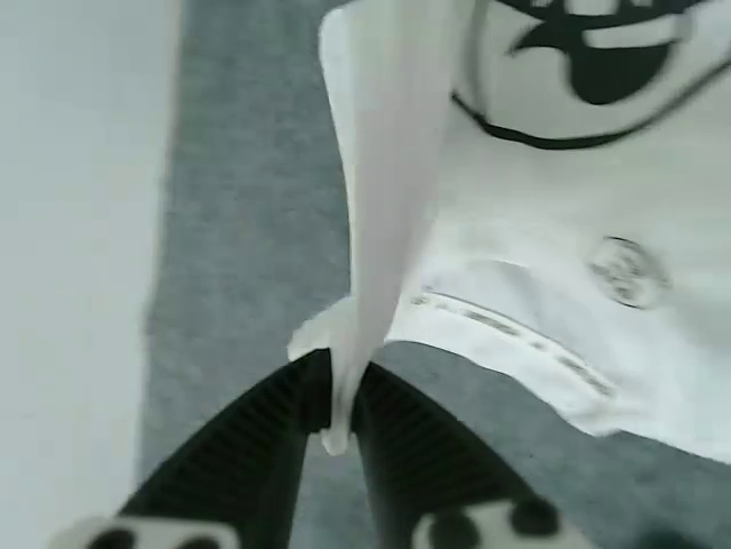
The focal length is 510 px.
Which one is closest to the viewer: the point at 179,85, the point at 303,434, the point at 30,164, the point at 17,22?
the point at 303,434

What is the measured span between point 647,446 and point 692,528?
3.9 cm

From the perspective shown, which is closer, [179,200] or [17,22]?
[17,22]

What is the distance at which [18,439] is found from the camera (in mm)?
366

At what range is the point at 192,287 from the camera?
0.367 metres

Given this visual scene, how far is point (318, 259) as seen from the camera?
0.987ft

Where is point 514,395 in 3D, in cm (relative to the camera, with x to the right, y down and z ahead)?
(7.2, 5.7, 24.8)

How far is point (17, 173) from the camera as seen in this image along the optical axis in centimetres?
30.8

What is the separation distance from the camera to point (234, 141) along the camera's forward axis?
323mm

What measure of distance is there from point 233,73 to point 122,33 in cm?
7.7

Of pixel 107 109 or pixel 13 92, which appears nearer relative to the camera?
pixel 13 92

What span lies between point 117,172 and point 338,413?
0.296 metres

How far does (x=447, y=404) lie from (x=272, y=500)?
7.70 inches

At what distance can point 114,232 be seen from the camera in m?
0.363

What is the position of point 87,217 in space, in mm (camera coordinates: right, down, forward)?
(-185, -39, 346)

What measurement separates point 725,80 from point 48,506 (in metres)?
0.500

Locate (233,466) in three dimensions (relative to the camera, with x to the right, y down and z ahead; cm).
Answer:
(-2.3, 3.3, 9.0)

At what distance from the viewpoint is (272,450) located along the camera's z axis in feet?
0.312

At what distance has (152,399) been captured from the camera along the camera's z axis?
0.414 meters

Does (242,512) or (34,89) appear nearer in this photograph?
(242,512)

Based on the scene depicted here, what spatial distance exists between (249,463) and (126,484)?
43.3 cm

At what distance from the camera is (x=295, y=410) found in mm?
107

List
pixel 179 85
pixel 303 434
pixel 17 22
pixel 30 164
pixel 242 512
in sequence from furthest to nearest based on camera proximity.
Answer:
pixel 179 85 → pixel 30 164 → pixel 17 22 → pixel 303 434 → pixel 242 512
